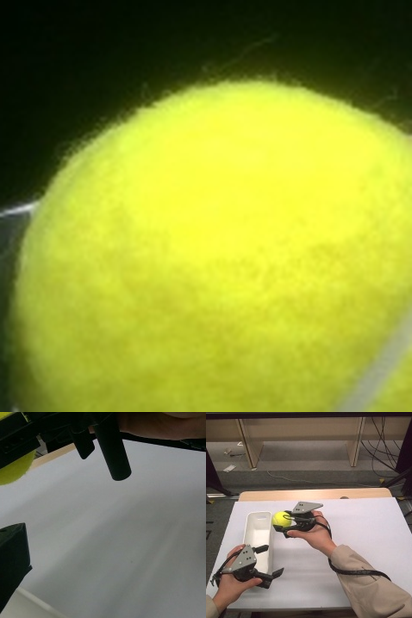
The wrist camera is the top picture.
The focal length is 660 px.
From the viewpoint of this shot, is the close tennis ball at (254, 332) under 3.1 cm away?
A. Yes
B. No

B.

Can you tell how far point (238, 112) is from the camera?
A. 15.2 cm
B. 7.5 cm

B.

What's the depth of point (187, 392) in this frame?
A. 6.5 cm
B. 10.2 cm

A.

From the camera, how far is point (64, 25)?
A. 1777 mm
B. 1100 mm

B.

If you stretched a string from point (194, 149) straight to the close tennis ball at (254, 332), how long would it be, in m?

0.020 m

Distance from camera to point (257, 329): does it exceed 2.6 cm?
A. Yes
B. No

A.

